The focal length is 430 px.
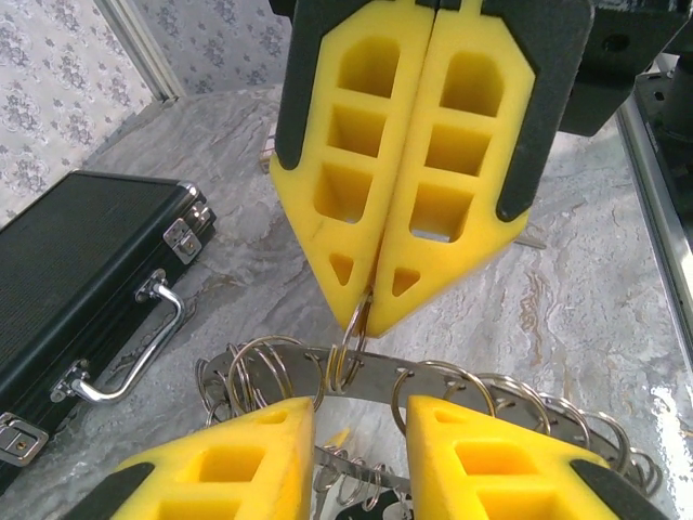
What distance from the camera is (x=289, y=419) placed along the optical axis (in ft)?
0.258

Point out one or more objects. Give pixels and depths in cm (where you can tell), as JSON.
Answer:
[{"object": "metal handle", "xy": [144, 361], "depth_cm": 34.5}, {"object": "keyring", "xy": [433, 381]}]

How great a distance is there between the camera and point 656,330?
0.264 meters

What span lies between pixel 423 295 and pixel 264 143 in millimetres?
472

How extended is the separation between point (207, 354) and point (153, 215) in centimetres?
13.9

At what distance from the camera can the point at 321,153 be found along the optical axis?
8.2 cm

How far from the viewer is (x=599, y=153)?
38.0cm

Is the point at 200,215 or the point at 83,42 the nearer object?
the point at 200,215

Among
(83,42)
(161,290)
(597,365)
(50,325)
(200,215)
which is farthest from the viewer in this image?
(83,42)

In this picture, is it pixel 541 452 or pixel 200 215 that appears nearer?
pixel 541 452

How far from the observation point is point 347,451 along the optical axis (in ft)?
0.861

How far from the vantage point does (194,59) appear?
77.1 cm

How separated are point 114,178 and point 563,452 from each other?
495 mm

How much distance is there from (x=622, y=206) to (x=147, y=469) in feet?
1.226

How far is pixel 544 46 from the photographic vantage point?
7.3 centimetres

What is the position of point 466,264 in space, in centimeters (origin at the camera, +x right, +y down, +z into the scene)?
(2.2, 0.1, 8.0)

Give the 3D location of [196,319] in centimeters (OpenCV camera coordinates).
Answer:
(-13.6, 5.1, 37.2)

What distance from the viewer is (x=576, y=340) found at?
0.893ft
